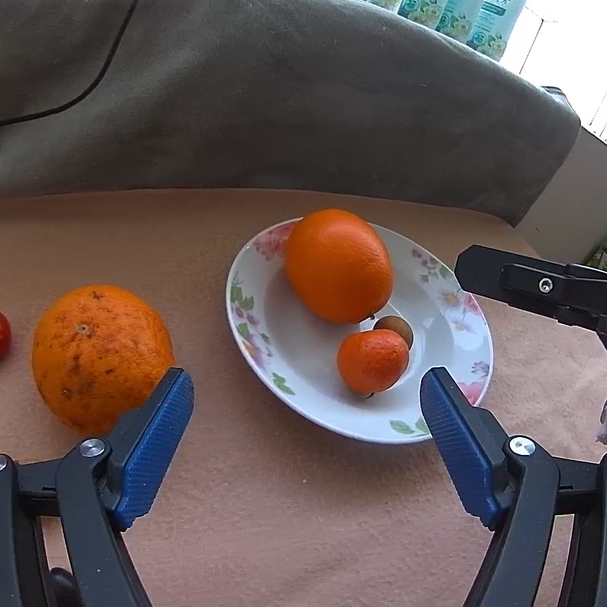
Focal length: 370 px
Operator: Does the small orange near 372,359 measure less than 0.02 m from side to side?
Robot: no
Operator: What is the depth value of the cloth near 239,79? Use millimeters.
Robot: It's 224 mm away.
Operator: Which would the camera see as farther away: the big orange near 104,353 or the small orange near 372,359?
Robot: I think the small orange.
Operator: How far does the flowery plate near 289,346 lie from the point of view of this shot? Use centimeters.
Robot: 21.3 cm or so.
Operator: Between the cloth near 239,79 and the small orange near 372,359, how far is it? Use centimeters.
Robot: About 19.9 cm, straight-line.
